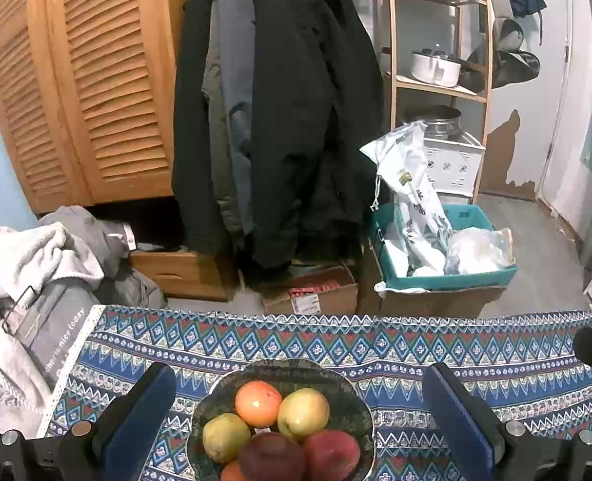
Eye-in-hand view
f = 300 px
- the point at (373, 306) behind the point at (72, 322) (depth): 26.5 centimeters
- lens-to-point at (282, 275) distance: 93.7 centimeters
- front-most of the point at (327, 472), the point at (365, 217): The point at (327, 472)
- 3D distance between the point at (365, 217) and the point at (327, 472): 57.7 centimeters
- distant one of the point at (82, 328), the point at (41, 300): The point at (82, 328)
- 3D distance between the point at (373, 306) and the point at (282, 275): 32.0 centimeters
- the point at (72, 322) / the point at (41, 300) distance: 9.5 centimeters
